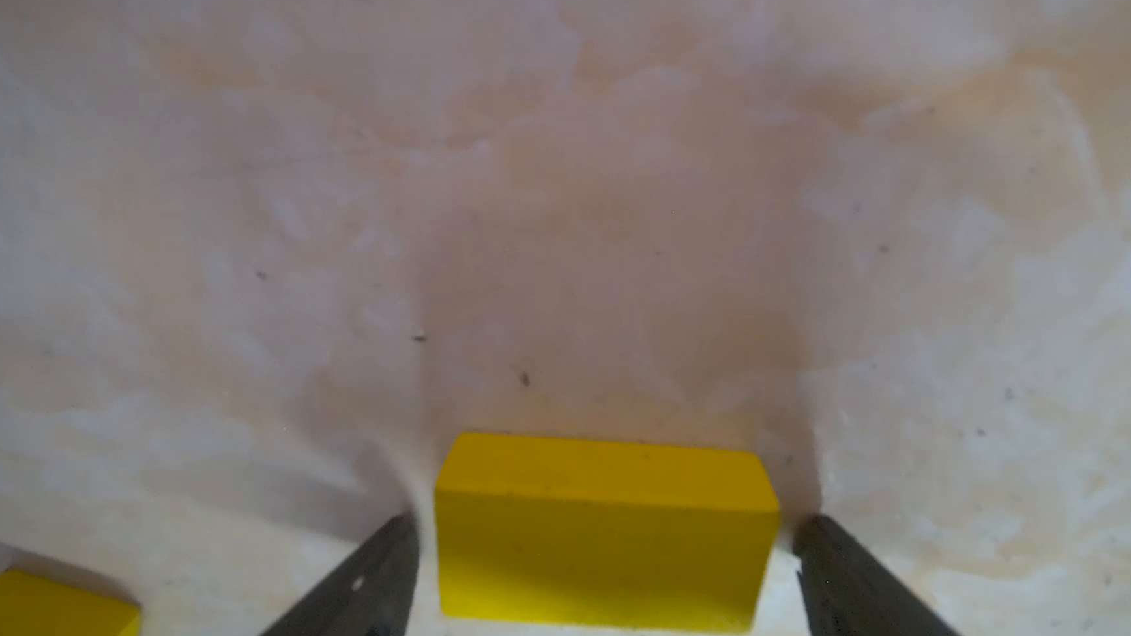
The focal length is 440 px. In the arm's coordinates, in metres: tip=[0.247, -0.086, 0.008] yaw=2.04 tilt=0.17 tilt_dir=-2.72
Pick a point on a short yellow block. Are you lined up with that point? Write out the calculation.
Short yellow block: pixel (602, 556)
Where the gripper would land: (604, 544)
Gap right in the picture ≈ 0.000 m
Gap up in the picture ≈ 0.010 m (measured parallel to the ground, though from here the point appears below the landing spot)
Picture right, in the arm's axes = (cos(yaw), sin(yaw)) = (cos(2.04), sin(2.04)) = (-0.452, 0.892)
Picture up, in the arm's axes = (-sin(yaw), cos(yaw)) = (-0.892, -0.452)
Move = gap right × picture right + gap up × picture up = 0.000 × (-0.452, 0.892) + 0.010 × (-0.892, -0.452) = (-0.009, -0.005) m
Goal = tip + move = (0.247, -0.086) + (-0.009, -0.005) = (0.238, -0.091) m
Distance to move = √((-0.009)² + (-0.005)²) = 0.010 m
Lined up (within 0.02 m)? 0.010 < 0.02, so yes
